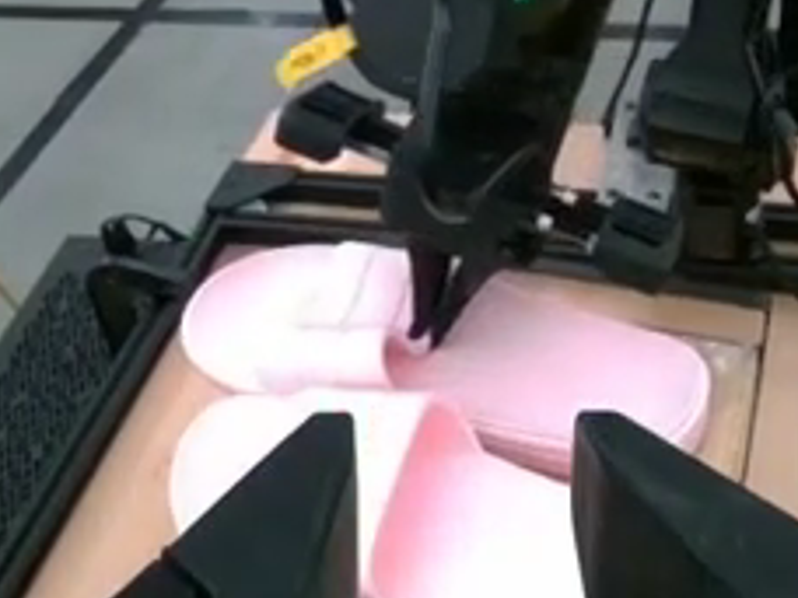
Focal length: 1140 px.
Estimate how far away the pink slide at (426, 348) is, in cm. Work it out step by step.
Physical size ≈ 24.7 cm
Opposite edges: (201, 289), (702, 422)
Size in pixels = sqrt((702 - 201)^2 + (422 - 289)^2) = 518 px
Depth = focal length * physical size / size in pixels = 1140 * 24.7 / 518 = 54.4 cm
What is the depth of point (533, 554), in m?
0.444
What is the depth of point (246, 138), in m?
2.409
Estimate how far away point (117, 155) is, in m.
2.413
